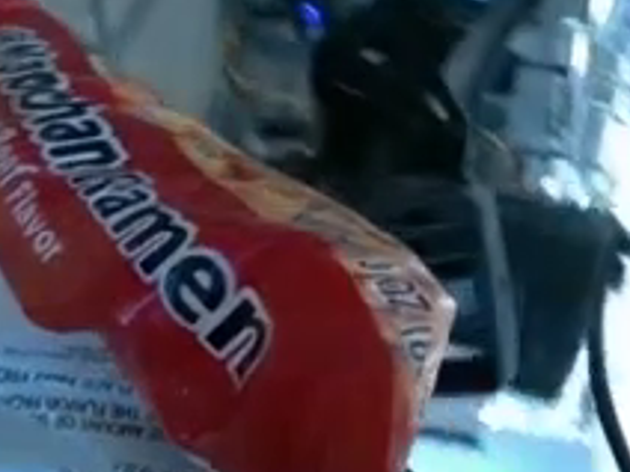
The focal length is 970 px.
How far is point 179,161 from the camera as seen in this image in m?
0.11

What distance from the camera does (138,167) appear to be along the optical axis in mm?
112

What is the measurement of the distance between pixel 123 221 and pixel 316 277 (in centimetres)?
2.5

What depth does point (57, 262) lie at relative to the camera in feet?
0.35

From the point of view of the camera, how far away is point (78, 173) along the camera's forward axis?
0.11m

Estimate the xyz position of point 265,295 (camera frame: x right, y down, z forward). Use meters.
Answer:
(-0.005, 0.006, 0.095)

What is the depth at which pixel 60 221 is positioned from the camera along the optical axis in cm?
11.0

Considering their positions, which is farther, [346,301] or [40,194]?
[40,194]

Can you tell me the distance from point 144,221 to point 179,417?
23 mm

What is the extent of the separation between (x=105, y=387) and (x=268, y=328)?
2.1 cm

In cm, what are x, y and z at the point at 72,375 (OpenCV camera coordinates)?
(-2.7, 1.6, 10.4)

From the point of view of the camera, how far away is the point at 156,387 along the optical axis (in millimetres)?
97

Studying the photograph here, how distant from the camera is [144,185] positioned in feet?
0.36

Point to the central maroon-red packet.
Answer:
(153, 402)

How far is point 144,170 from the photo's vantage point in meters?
0.11

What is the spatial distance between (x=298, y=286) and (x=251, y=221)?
0.01 m
